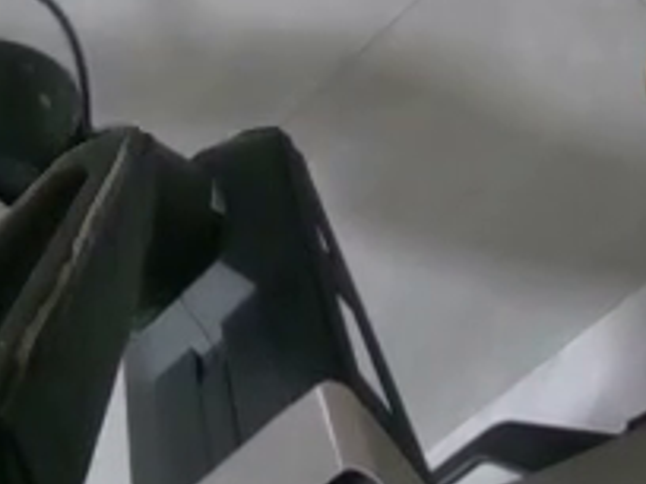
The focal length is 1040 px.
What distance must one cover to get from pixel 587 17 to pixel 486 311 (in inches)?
13.08

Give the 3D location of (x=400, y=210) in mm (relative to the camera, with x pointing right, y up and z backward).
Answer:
(65, 26, -853)

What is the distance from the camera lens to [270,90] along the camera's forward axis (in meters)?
0.77

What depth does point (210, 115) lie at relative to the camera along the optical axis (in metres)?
0.78

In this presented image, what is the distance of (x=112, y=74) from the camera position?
2.442ft

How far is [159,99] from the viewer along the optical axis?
76.1 cm

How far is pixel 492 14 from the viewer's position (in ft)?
2.35

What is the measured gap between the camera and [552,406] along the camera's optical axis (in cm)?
100.9

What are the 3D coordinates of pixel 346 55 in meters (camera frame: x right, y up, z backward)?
(0.018, 0.135, -0.746)

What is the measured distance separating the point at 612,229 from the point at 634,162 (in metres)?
0.08

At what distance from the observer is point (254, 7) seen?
2.337 feet

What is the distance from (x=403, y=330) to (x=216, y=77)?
33.5 centimetres

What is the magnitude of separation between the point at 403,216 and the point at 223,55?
211 mm

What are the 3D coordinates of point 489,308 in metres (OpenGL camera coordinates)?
(0.155, -0.061, -0.958)

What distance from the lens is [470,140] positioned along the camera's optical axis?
802 millimetres

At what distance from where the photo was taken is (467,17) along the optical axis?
71.8 cm
